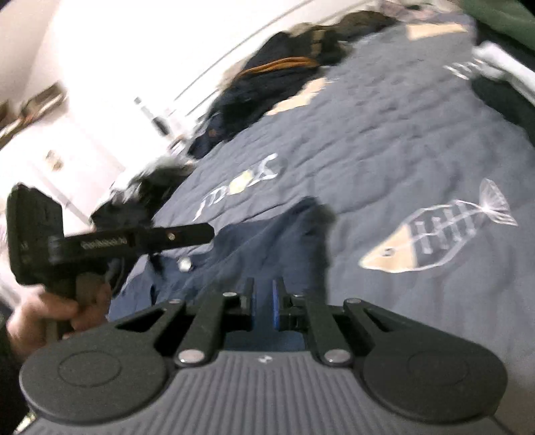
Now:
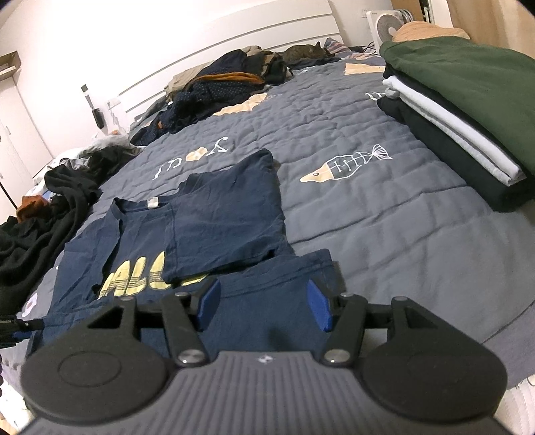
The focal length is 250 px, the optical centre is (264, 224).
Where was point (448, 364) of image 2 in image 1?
on the gripper
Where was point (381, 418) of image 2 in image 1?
on the gripper
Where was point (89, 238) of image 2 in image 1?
[128, 300]
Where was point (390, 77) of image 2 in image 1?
[485, 44]
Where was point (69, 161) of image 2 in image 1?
[118, 193]
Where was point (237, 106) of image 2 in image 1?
[292, 100]
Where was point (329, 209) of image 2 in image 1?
hidden
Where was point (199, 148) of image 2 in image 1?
[245, 171]
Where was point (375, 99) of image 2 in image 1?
[465, 78]
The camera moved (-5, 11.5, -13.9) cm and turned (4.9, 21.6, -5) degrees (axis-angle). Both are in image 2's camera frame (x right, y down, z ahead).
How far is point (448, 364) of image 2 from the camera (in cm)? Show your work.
Match in image 1: it moves with the camera, so can't triangulate
Estimated depth ≈ 4.3 cm
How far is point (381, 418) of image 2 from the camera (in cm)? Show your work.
Match in image 1: it moves with the camera, so can't triangulate
Estimated depth ≈ 3.4 cm
